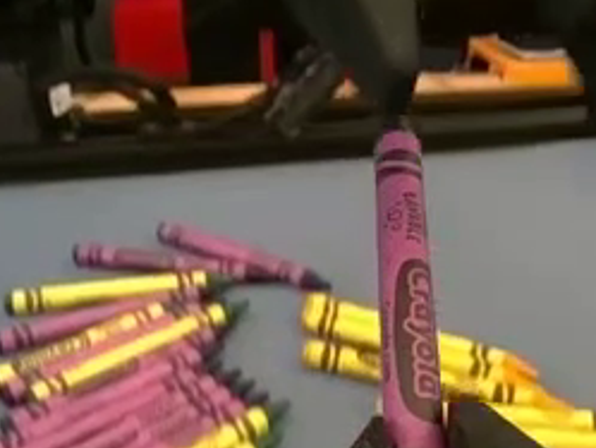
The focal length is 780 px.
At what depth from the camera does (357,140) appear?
1.465 feet

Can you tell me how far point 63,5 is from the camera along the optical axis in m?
0.410

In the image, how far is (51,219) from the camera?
0.383 m

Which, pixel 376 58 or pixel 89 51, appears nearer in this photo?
pixel 376 58

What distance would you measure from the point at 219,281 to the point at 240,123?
0.494 feet

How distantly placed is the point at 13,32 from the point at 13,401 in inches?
8.90

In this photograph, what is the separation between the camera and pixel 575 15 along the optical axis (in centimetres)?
11.0

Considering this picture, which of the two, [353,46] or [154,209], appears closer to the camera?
[353,46]

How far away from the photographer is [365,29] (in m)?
0.098

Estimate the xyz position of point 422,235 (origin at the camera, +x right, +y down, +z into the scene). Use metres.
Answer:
(0.020, 0.002, 0.126)

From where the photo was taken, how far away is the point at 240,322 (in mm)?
300

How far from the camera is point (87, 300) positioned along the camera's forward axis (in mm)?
309

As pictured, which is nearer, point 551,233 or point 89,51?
point 551,233

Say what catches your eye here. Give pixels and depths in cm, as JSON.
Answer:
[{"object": "purple crayon", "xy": [405, 322], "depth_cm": 11.2}]

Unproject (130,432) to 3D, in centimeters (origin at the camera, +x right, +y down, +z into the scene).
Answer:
(-5.1, 6.4, 23.2)

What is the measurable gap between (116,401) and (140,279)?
7.9 centimetres

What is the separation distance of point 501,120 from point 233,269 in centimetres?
22.1

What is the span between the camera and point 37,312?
0.306 m
